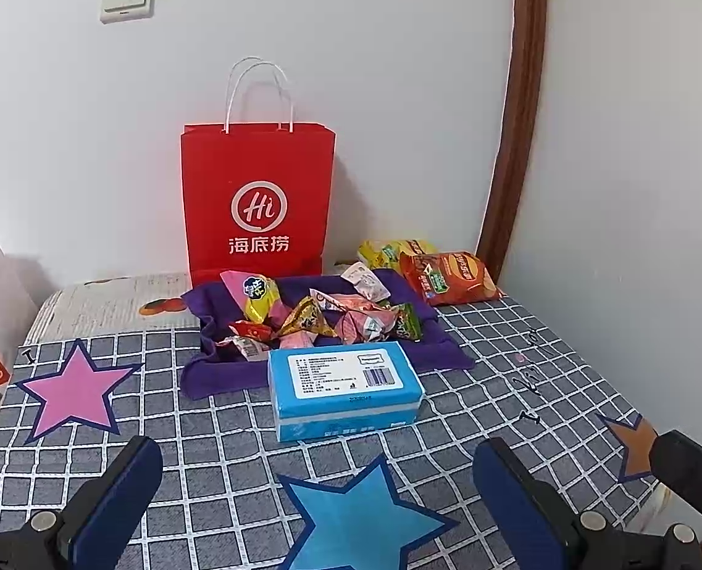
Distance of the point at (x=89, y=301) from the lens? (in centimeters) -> The estimated depth of the point at (x=89, y=301) from the camera is 54.1 cm.
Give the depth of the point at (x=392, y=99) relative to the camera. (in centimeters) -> In camera coordinates, the point at (x=392, y=99) has a depth of 67.6 cm.
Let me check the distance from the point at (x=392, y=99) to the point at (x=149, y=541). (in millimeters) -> Going straight from the point at (x=392, y=99) to the point at (x=149, y=541) covers 774 mm.
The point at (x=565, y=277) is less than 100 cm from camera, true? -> Yes.
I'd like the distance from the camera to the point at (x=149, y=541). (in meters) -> Along the camera's viewing axis, the point at (x=149, y=541) is 0.232 m out.
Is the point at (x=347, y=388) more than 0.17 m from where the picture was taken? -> Yes.
